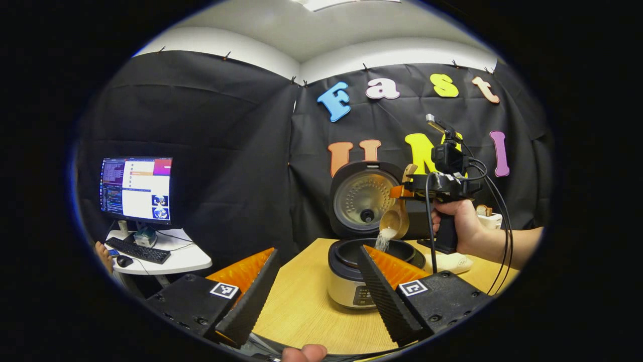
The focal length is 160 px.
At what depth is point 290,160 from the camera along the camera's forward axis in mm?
1037

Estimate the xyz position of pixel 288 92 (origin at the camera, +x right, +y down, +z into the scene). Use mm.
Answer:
(-260, -820, 1053)

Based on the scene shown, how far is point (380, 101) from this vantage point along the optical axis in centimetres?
80.9

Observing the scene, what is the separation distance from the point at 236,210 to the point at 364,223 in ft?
2.30

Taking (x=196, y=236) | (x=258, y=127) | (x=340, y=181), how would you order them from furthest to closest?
(x=258, y=127)
(x=196, y=236)
(x=340, y=181)

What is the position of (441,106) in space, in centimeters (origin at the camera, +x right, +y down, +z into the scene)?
(67.3, -48.6, 59.1)

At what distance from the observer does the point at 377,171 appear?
1.238ft

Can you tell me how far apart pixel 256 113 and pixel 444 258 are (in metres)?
1.30

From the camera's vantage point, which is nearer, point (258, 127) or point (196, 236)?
point (196, 236)

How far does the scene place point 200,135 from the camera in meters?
0.61

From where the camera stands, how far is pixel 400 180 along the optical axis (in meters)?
0.38

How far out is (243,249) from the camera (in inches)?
31.12

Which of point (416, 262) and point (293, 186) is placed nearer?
point (416, 262)

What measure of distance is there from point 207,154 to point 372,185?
2.634 feet

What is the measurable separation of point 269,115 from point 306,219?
0.82 meters

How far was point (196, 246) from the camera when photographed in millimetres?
470

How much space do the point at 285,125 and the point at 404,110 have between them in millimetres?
789

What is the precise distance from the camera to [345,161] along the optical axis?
0.87 meters

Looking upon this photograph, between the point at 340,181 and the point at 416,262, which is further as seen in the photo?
the point at 340,181

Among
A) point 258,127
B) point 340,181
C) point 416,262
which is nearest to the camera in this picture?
point 416,262

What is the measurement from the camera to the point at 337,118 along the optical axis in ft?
3.15

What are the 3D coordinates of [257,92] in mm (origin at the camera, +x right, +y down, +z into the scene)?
(-421, -681, 834)

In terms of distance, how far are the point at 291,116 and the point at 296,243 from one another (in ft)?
3.39
